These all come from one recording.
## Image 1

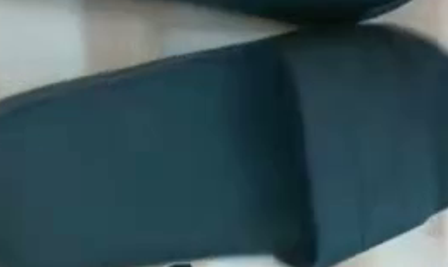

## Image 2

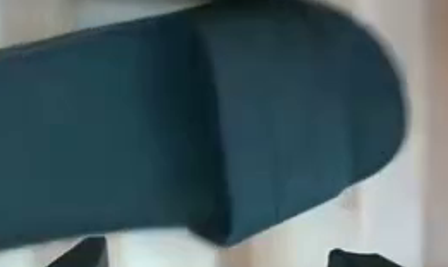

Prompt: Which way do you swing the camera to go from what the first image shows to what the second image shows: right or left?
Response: Right.

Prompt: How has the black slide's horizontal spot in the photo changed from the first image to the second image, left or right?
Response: Left.

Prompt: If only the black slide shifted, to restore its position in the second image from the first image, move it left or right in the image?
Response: Left.

